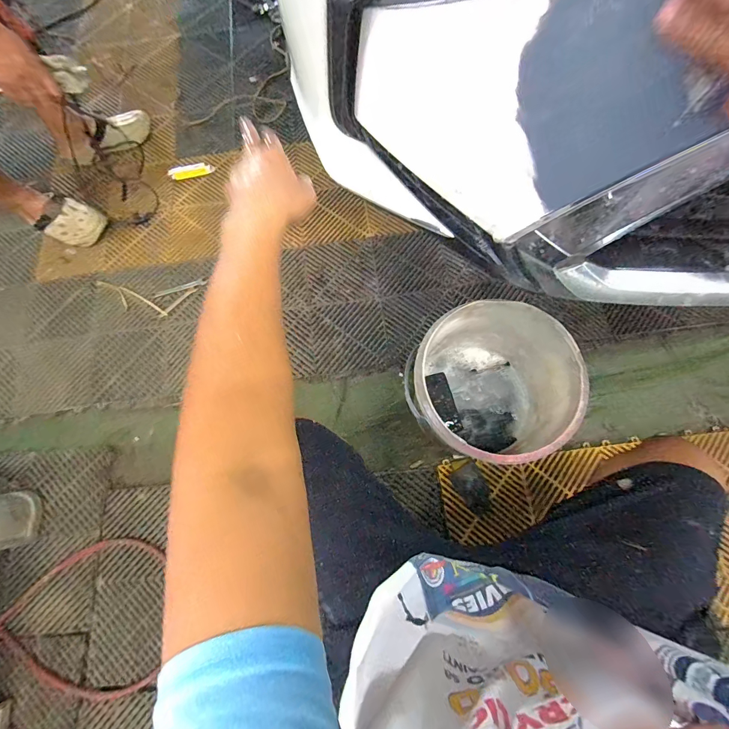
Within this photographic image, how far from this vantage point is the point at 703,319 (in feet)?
3.184

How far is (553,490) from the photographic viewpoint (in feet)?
2.881

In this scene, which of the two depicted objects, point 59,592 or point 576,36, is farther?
point 59,592

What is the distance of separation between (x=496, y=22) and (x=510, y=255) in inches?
10.46

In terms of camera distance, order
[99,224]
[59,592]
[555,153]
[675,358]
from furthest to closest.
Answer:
[99,224]
[675,358]
[59,592]
[555,153]

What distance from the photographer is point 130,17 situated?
141.0 centimetres

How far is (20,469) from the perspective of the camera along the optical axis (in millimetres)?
898

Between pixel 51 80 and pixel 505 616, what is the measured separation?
3.828 feet

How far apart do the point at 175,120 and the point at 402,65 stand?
111.6cm

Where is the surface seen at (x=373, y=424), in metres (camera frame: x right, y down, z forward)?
(0.023, 0.150, 0.928)

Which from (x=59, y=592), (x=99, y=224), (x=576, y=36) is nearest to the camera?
(x=576, y=36)

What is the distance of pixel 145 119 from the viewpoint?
1.176 m

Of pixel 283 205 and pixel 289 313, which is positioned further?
pixel 289 313

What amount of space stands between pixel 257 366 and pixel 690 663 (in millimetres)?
380

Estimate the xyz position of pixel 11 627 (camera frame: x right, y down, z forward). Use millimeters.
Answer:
(-743, 553, 786)

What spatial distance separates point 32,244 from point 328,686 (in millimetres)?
1393

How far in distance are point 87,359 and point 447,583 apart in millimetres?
1020

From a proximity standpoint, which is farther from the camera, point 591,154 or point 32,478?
point 32,478

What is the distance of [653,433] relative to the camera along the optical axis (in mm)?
951

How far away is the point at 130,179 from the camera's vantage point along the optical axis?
1.190m

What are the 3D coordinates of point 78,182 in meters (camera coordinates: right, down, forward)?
(-0.840, -0.535, 1.096)

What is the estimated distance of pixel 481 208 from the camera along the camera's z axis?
506 millimetres

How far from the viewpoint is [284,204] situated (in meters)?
0.372
